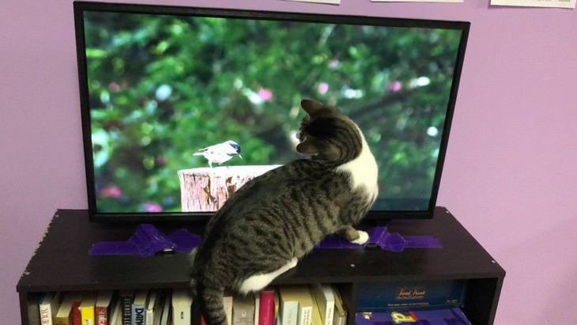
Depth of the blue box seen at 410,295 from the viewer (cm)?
Measured from the camera, the blue box seen at 410,295 is 188.4 centimetres away.
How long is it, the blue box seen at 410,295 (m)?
Judging from the image, the blue box seen at 410,295 is about 0.255 metres long.
